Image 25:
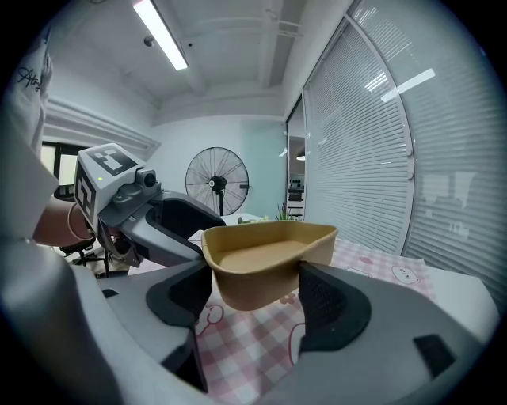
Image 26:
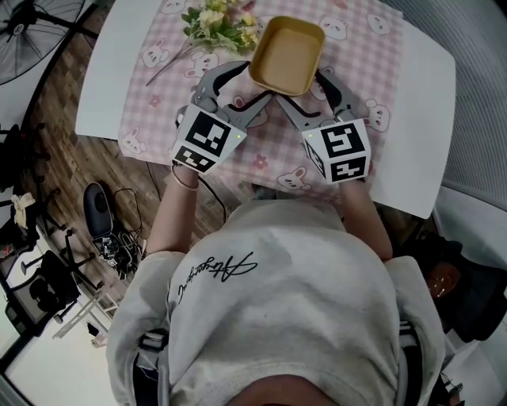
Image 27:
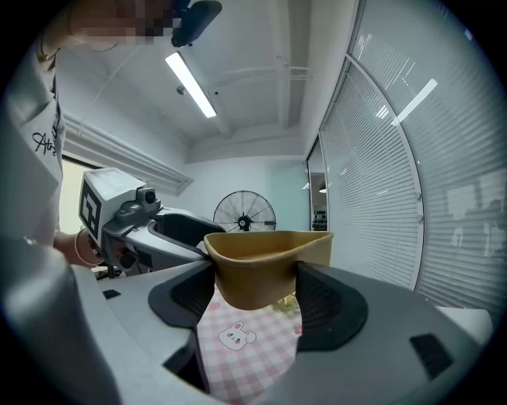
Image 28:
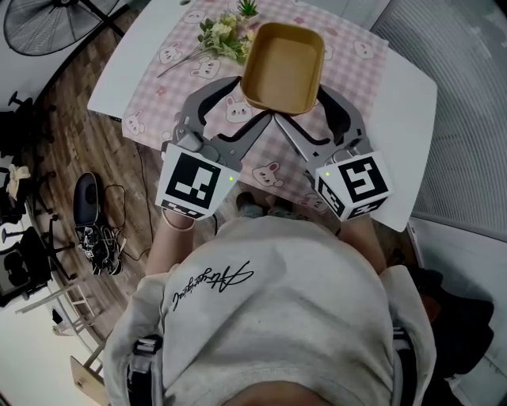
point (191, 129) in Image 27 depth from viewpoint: 8.9ft.
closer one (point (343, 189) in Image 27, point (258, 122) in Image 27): Point (343, 189) in Image 27.
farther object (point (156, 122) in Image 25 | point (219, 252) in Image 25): Point (156, 122) in Image 25.
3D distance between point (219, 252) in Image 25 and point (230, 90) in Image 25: 10.7ft.
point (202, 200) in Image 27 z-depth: 9.0ft.
